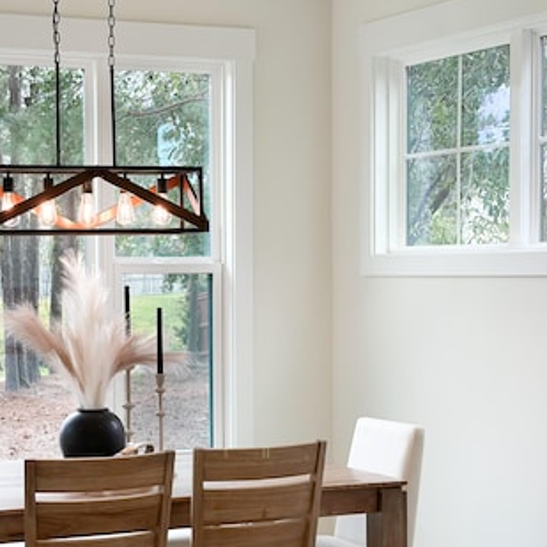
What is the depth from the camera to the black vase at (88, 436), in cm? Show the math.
Opposite edges: (59, 434), (126, 434)
Real size parallel to the image plane ≈ 21.4 cm
Size in the image = 126 - 59 = 67 px
Focal length ≈ 1440 px
Distance from the camera = focal length · real size / size in the image = 1440 · 21.4 / 67 = 459.9 cm
